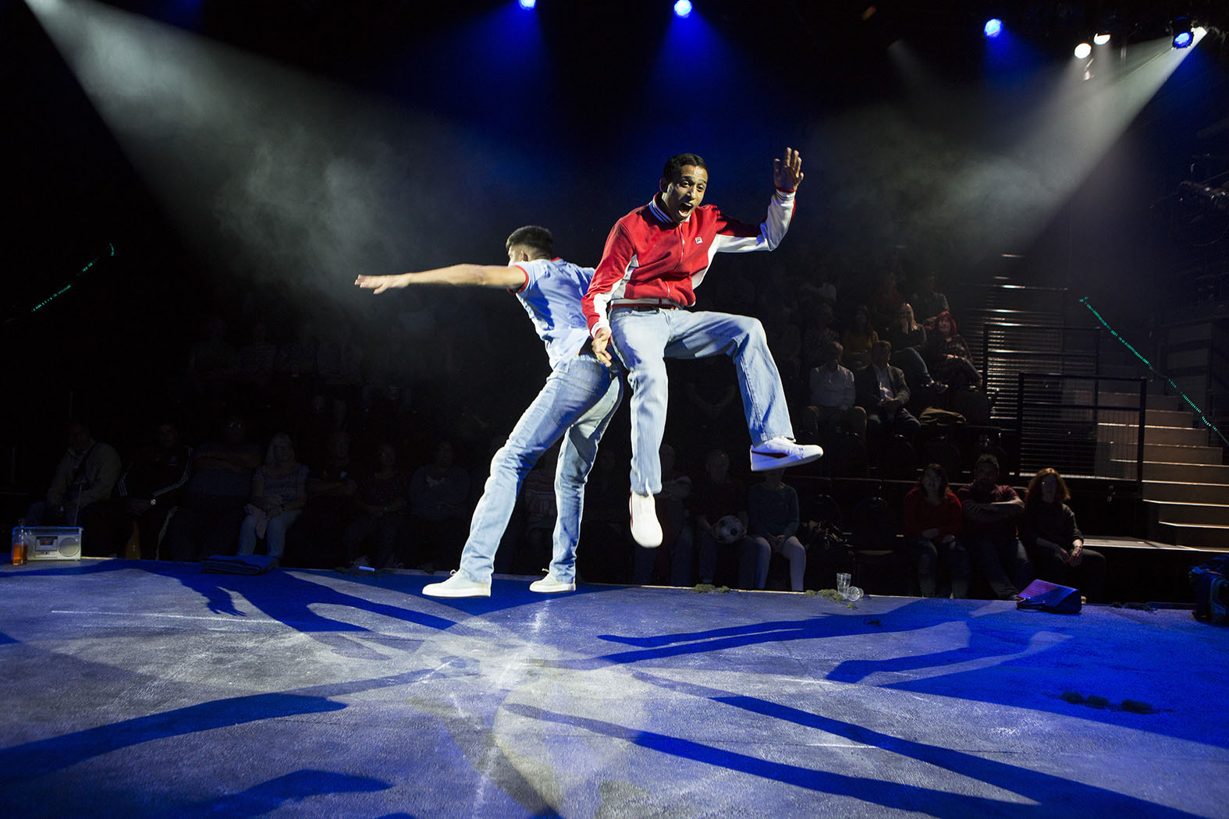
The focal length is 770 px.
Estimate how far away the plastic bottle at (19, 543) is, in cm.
377.7
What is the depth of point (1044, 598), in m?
3.588
